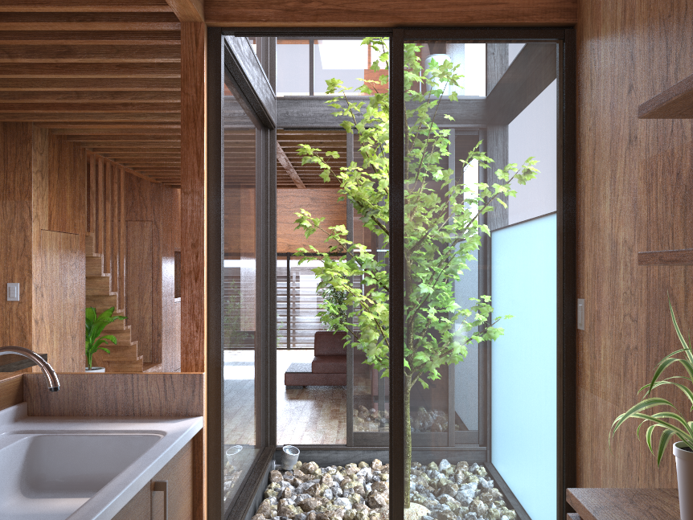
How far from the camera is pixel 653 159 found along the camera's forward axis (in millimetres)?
2207

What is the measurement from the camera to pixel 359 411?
16.6ft

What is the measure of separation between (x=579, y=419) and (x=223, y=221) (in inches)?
67.6

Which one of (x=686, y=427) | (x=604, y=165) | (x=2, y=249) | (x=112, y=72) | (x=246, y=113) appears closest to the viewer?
(x=686, y=427)

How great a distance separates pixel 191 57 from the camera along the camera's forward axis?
3.00 m

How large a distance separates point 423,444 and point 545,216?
1.09 meters

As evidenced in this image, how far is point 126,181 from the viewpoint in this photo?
8.45 metres

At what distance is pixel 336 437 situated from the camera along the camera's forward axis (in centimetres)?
535

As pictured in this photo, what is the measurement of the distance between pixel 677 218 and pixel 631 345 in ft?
1.74

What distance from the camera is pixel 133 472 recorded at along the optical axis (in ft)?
5.21

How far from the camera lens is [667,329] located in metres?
2.10

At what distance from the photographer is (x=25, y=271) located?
5.08 metres

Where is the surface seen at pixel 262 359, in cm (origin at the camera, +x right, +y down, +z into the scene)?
(-58, 68, 488)

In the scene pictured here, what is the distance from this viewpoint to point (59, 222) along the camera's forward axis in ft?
18.2

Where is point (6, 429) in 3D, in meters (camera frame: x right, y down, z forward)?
(-0.96, 0.48, 2.03)

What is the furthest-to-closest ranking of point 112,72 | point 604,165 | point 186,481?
point 112,72, point 604,165, point 186,481

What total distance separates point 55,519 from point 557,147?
91.6 inches

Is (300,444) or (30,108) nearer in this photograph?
(30,108)

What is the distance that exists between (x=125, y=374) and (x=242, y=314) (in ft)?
6.00

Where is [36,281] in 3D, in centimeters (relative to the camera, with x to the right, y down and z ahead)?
(-222, 16, 514)

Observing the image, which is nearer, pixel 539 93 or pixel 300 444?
pixel 539 93

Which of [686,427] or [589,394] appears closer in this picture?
[686,427]

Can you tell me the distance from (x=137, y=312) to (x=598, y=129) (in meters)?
6.76
